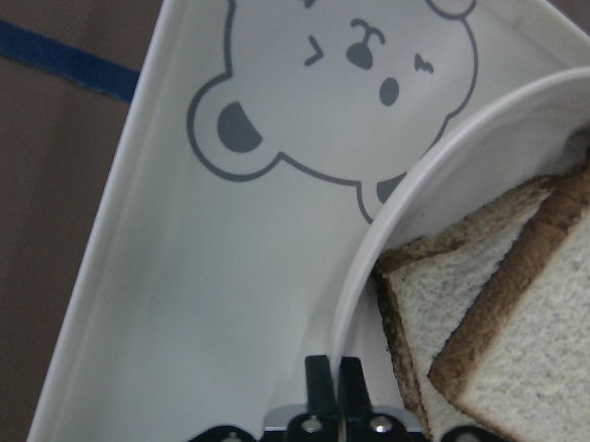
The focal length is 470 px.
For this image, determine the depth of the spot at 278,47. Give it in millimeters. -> 162 millimeters
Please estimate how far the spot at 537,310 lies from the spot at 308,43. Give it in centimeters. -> 13.1 centimeters
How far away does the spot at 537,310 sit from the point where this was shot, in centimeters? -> 17.8 centimeters
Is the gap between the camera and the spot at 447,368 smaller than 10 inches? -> yes
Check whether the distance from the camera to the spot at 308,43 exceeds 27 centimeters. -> no
